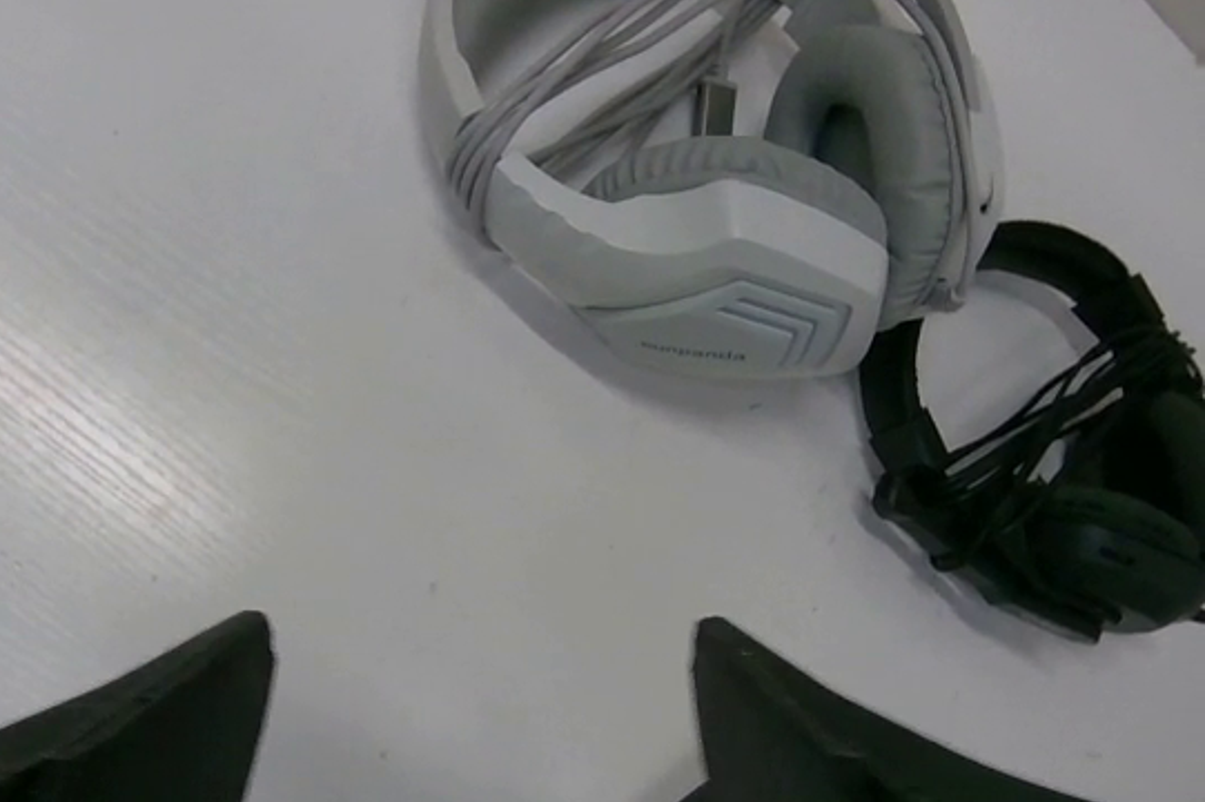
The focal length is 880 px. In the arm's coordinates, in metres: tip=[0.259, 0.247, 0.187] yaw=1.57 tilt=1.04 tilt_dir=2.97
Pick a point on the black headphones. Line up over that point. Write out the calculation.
Black headphones: at (1094, 551)
Where the gripper would land: (365, 641)
Error right in the image ≈ 0.278 m
Error up in the image ≈ 0.036 m
Image right, in the arm's axes = (cos(yaw), sin(yaw)) = (cos(1.57), sin(1.57)) = (0.001, 1.000)
Image up, in the arm's axes = (-sin(yaw), cos(yaw)) = (-1.000, 0.001)
Move = error right × image right + error up × image up = 0.278 × (0.001, 1.000) + 0.036 × (-1.000, 0.001) = (-0.036, 0.278) m
Goal = tip + move = (0.259, 0.247) + (-0.036, 0.278) = (0.223, 0.525) m
Length of the move = √((-0.036)² + 0.278²) = 0.280 m
Lined up before the move (within 0.02 m)? 0.280 ≥ 0.02, so no
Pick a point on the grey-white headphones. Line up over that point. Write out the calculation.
Grey-white headphones: at (722, 255)
Where the gripper would land: (365, 641)
Error right in the image ≈ 0.098 m
Error up in the image ≈ 0.120 m
Image right, in the arm's axes = (cos(yaw), sin(yaw)) = (cos(1.57), sin(1.57)) = (0.001, 1.000)
Image up, in the arm's axes = (-sin(yaw), cos(yaw)) = (-1.000, 0.001)
Move = error right × image right + error up × image up = 0.098 × (0.001, 1.000) + 0.120 × (-1.000, 0.001) = (-0.120, 0.098) m
Goal = tip + move = (0.259, 0.247) + (-0.120, 0.098) = (0.139, 0.345) m
Length of the move = √((-0.120)² + 0.098²) = 0.155 m
Lined up before the move (within 0.02 m)? 0.155 ≥ 0.02, so no
